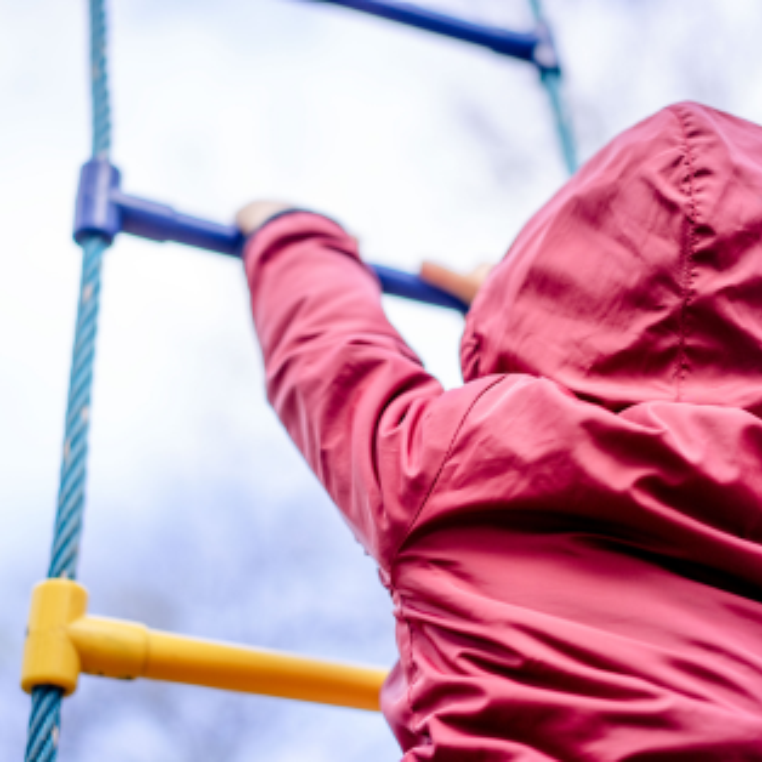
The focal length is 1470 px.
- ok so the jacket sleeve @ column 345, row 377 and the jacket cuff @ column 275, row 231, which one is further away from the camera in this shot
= jacket cuff
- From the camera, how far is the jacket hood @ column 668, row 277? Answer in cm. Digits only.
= 77.5
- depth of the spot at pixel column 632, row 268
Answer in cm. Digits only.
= 78.4
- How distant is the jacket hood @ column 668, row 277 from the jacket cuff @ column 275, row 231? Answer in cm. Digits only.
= 34.6
